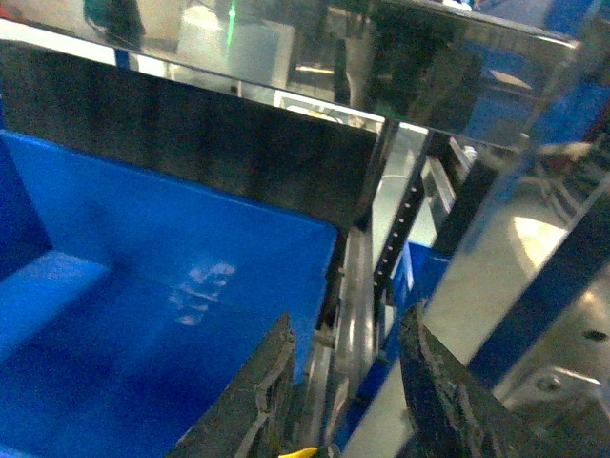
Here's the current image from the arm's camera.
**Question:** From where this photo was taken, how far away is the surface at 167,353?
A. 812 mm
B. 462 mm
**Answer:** B

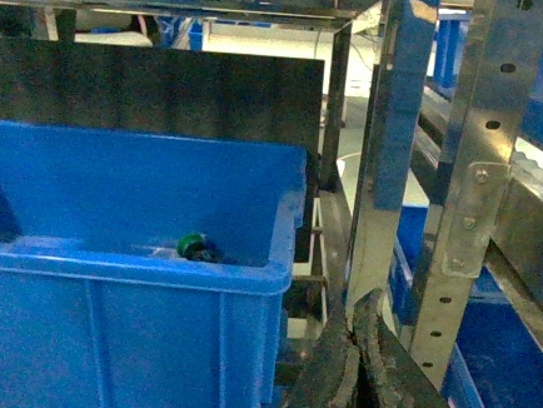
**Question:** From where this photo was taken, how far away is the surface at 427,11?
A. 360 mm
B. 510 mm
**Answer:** A

